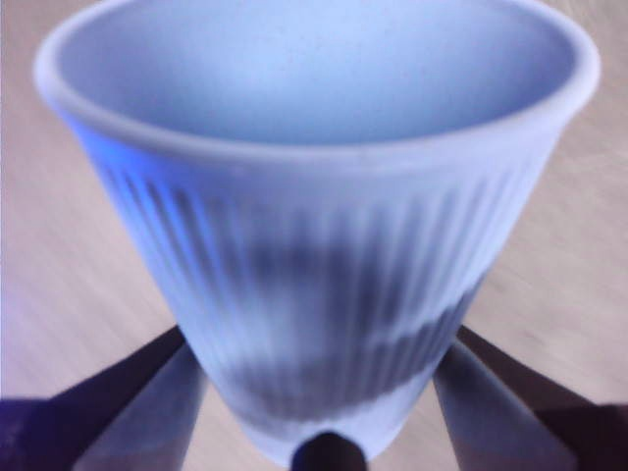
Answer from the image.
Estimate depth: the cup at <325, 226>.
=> ~54 mm
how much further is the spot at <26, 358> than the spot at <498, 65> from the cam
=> ~97 mm
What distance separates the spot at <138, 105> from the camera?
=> ~86 mm
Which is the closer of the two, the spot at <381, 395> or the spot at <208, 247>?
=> the spot at <208, 247>
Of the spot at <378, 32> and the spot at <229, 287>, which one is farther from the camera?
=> the spot at <378, 32>
